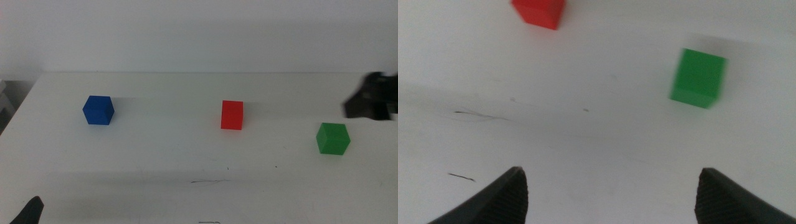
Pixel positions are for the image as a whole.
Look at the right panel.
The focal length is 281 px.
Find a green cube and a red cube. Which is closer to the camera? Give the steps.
Green cube: at (697, 78), depth ≈ 31.1 cm
Red cube: at (539, 12), depth ≈ 36.7 cm
Comparison: 31.1 < 36.7
Closer: green cube
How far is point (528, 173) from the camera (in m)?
0.363
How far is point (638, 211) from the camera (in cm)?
33.4
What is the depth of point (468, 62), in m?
0.403
